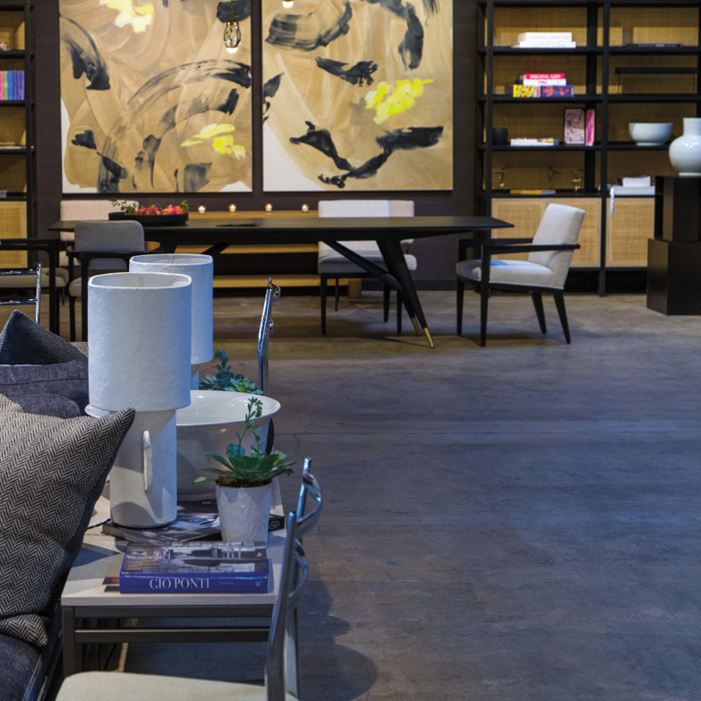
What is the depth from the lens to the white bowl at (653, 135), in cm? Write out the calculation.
Edge pixels: (629, 133), (671, 134)
Real size across the line of sight ≈ 35.2 cm
Size in the image = √((671 − 629)² + (134 − 133)²) = 42 px
Focal length ≈ 1120 px
Distance = focal length × real size ÷ size in the image = 1120 × 35.2 ÷ 42 = 938.7 cm
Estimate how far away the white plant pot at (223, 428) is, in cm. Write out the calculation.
Edge pixels: (212, 390), (212, 499)
Real size across the line of sight ≈ 22.1 cm
Size in the image = 499 − 390 = 109 px
Distance = focal length × real size ÷ size in the image = 1120 × 22.1 ÷ 109 = 227.1 cm
